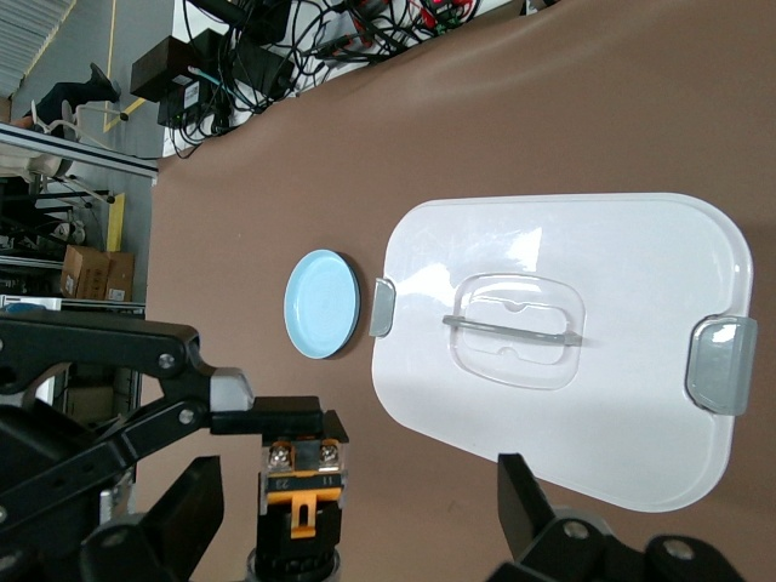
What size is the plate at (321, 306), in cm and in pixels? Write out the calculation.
Actual span ≈ 18.2 cm
Opposite edges: (321, 250), (321, 358)
Span in the image = 358 - 250 = 108 px
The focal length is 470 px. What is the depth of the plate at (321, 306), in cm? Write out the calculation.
Depth = focal length × actual span / span in the image = 470 × 18.2 / 108 = 79.2 cm
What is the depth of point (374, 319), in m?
0.517
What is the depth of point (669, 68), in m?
0.483
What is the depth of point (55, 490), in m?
0.145
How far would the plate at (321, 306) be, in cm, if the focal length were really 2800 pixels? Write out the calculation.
Depth = focal length × actual span / span in the image = 2800 × 18.2 / 108 = 471.9 cm
